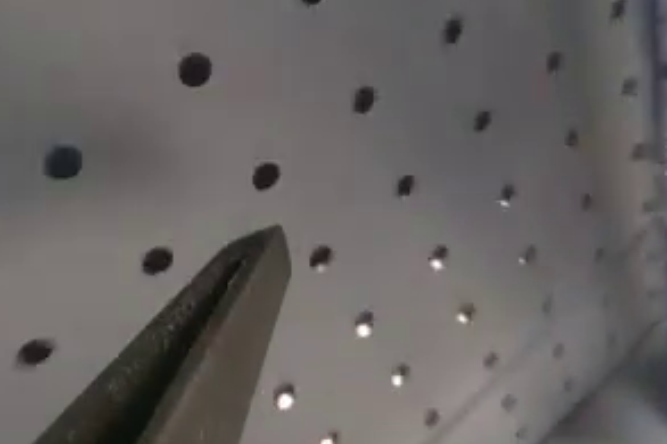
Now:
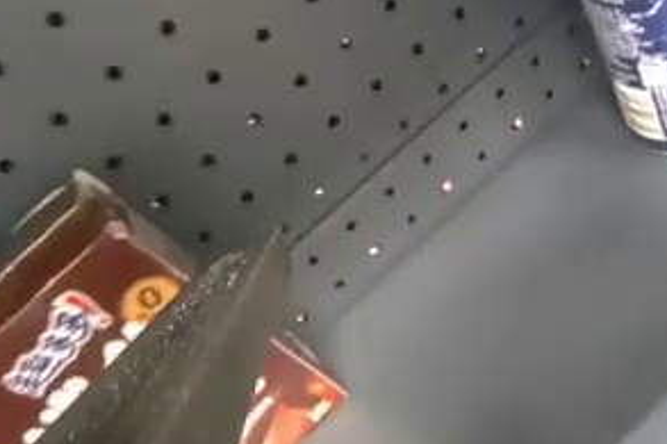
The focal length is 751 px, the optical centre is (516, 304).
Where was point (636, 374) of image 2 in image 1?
out of view
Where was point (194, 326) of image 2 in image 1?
on the gripper
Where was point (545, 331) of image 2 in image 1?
out of view
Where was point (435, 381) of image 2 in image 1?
out of view
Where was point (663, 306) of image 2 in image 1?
out of view
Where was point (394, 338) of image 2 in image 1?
out of view
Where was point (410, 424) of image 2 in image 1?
out of view
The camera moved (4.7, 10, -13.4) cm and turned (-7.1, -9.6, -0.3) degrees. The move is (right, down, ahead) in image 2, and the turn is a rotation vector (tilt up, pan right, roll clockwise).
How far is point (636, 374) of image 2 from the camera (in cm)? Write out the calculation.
Same point in image 1: out of view, so can't triangulate
Depth by eye ≈ 31.5 cm
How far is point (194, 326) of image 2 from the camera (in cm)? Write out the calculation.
Same point in image 1: it moves with the camera, so can't triangulate
Depth by eye ≈ 10.0 cm
